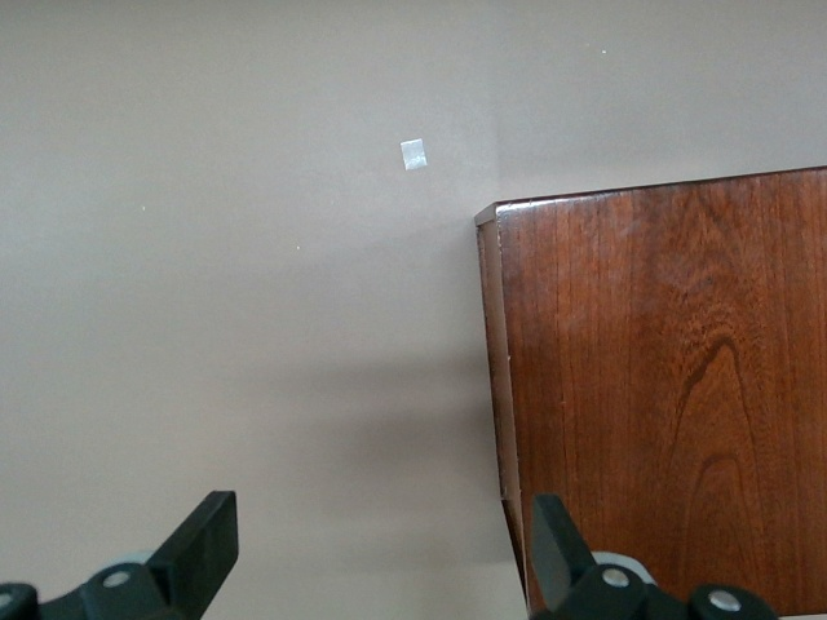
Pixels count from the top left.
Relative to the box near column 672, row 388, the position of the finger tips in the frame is lower.
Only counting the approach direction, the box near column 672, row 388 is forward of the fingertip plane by 20.2 centimetres.
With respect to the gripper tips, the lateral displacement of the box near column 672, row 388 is 19.7 centimetres right.
